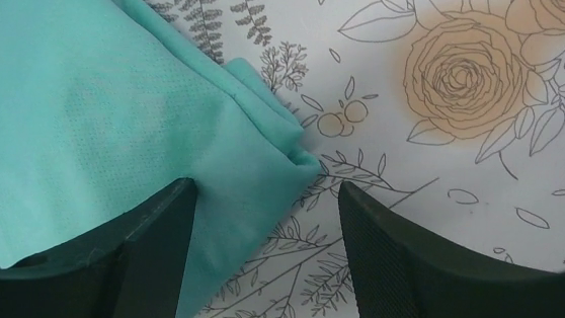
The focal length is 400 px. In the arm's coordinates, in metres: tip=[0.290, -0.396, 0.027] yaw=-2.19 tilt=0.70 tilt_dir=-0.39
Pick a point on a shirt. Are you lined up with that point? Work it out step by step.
Shirt: pixel (73, 97)
Spot straight below the gripper: (263, 189)
Gap right in the picture: about -0.062 m
Gap up in the picture: about 0.035 m
Picture right, in the arm's axes = (cos(yaw), sin(yaw)) = (cos(-2.19), sin(-2.19)) = (-0.580, -0.814)
Picture up, in the arm's axes = (-sin(yaw), cos(yaw)) = (0.814, -0.580)
Move = gap right * picture right + gap up * picture up = -0.062 * (-0.580, -0.814) + 0.035 * (0.814, -0.580) = (0.064, 0.030) m
New position = tip + move = (0.290, -0.396) + (0.064, 0.030) = (0.354, -0.366) m
Length of the move = sqrt(0.064^2 + 0.030^2) = 0.071 m
Lined up (within 0.02 m)? 0.071 >= 0.02, so no
